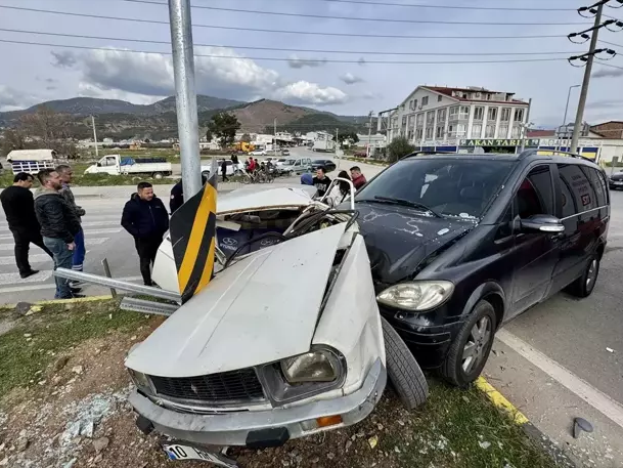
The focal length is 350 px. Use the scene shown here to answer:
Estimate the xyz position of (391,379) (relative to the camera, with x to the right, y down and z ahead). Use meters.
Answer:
(0.51, 0.92, 2.23)

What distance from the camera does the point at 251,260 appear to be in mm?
2483

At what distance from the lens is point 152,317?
3.83 meters

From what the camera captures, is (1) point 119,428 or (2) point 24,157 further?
(2) point 24,157

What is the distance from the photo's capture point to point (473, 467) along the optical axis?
208 centimetres

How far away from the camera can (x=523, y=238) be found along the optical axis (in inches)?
118

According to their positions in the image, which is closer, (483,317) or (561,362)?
(483,317)

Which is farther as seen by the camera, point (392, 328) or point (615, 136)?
point (615, 136)

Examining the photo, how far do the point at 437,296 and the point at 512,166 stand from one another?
65.9 inches

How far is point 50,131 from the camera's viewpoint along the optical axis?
4700 centimetres

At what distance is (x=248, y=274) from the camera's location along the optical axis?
2249 millimetres

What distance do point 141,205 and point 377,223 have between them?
325cm

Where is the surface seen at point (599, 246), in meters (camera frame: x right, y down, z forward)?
(3.69, 0.16, 4.48)

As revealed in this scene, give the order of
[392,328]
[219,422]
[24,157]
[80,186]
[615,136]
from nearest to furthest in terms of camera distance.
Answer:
[219,422] → [392,328] → [80,186] → [24,157] → [615,136]

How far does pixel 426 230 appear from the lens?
2.74 m

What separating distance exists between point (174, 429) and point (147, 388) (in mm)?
299

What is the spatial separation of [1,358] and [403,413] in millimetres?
3557

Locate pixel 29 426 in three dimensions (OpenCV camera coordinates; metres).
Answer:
(-1.97, 1.34, 2.45)

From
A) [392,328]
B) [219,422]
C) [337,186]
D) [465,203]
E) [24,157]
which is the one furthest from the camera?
[24,157]

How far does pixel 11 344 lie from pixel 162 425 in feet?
9.12

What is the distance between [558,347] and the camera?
11.2 ft

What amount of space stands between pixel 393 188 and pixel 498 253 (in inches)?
49.4

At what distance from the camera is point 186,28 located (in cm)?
332
